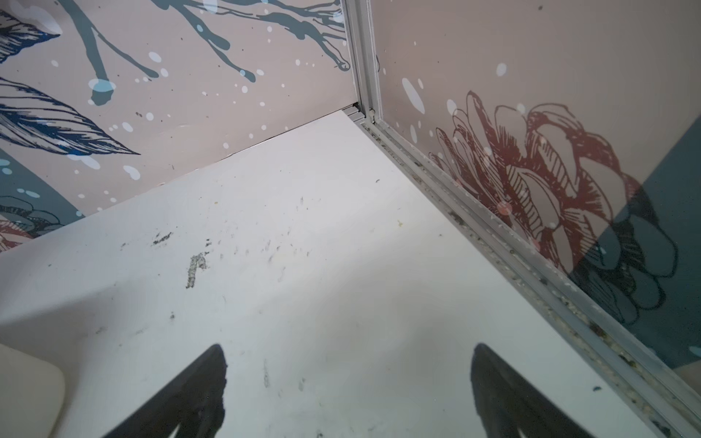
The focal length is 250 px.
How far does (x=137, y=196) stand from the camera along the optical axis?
42.6cm

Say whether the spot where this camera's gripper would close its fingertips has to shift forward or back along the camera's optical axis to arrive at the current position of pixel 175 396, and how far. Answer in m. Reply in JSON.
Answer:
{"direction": "back", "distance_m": 0.026}

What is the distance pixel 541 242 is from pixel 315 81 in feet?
1.416

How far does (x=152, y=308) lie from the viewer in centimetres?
26.9

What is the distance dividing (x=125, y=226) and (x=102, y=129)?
0.508ft

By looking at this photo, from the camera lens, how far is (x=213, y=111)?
43.9cm

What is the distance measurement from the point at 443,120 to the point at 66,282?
54.1 centimetres

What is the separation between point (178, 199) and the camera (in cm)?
39.6

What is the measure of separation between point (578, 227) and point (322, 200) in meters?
0.264

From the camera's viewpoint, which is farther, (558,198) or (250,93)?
(250,93)

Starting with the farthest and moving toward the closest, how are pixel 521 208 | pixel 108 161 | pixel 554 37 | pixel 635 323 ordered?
pixel 108 161
pixel 521 208
pixel 635 323
pixel 554 37

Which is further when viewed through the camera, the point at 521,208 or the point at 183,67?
the point at 183,67

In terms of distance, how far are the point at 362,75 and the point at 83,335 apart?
0.523 m

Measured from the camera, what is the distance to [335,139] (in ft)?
1.366

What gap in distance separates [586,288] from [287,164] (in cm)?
39.3

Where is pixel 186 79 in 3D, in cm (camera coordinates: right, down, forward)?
(-26.3, -20.8, 39.9)

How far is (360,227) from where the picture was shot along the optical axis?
0.283 metres

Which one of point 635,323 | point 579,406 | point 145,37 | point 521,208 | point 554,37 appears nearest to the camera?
point 579,406

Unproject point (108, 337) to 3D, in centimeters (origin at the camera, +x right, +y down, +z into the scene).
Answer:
(-25.3, 11.8, 25.8)

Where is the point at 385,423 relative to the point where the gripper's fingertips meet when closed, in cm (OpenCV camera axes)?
(2.5, 8.0, 7.2)

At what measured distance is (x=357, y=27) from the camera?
41.7 centimetres

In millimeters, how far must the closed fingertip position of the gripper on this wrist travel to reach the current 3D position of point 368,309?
129

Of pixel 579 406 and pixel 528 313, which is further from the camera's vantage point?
pixel 528 313

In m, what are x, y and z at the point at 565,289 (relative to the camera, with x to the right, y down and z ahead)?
(0.216, 0.068, 0.244)

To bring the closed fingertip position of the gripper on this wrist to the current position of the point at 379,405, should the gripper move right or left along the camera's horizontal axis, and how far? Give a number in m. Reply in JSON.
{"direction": "right", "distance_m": 0.022}

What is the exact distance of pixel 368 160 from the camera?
0.363 metres

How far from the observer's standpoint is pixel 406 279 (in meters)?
0.232
